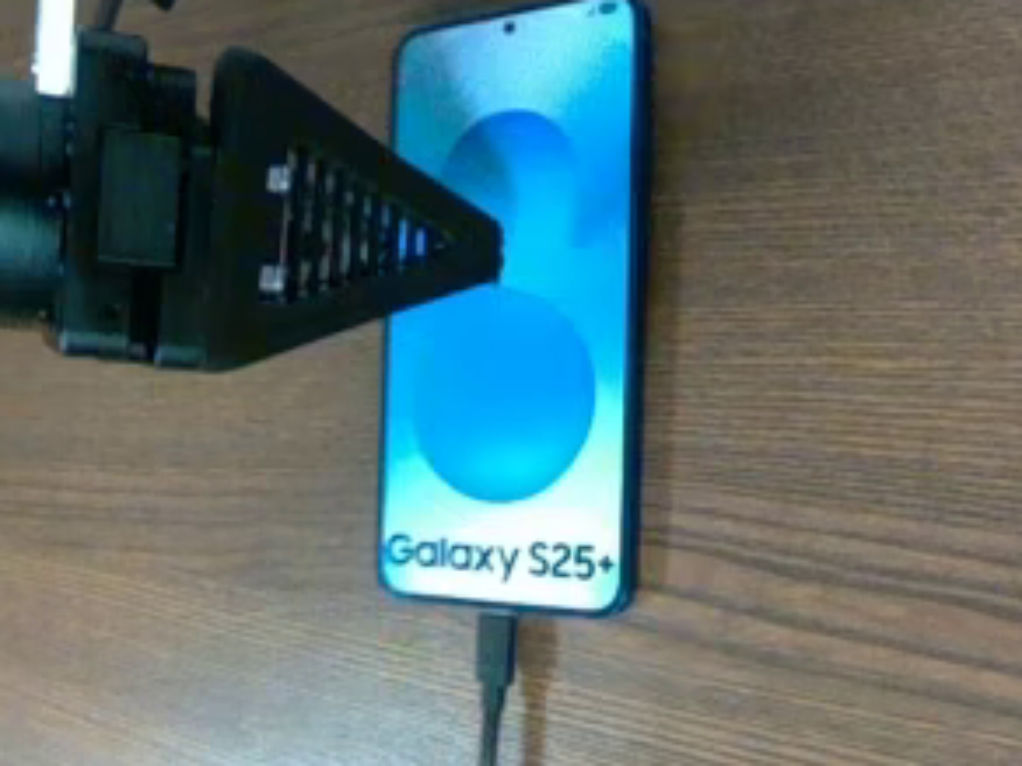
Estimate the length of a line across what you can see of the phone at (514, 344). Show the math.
Actual span: about 16.0 cm
Edge pixels: (506, 607), (525, 9)
Apparent span = sqrt((525 - 506)^2 + (607 - 9)^2) = 598 px
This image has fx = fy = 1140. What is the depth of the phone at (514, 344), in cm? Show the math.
Depth = focal length * actual span / apparent span = 1140 * 16.0 / 598 = 30.5 cm
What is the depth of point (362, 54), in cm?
35.6
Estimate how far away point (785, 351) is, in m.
0.265
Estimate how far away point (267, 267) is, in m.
0.239
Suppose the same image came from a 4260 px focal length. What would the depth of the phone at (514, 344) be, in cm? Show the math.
Depth = focal length * actual span / apparent span = 4260 * 16.0 / 598 = 114.0 cm
